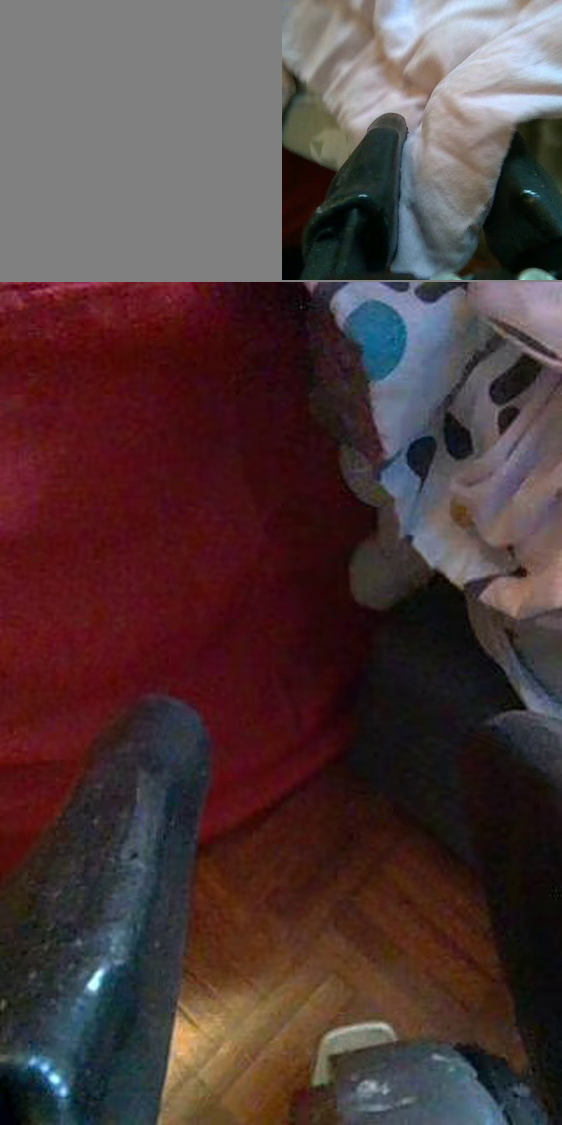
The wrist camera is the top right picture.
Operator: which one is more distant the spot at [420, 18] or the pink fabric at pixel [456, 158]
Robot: Looks like the spot at [420, 18].
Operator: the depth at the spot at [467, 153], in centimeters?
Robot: Approximately 6.0 cm.
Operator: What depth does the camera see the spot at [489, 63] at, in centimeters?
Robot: It's roughly 6.7 cm from the lens.
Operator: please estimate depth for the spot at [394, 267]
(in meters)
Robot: Maybe 0.060 m.
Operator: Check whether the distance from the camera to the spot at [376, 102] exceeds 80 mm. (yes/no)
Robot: Yes.
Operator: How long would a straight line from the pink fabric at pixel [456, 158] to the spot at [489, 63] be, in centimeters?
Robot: About 3.0 cm apart.
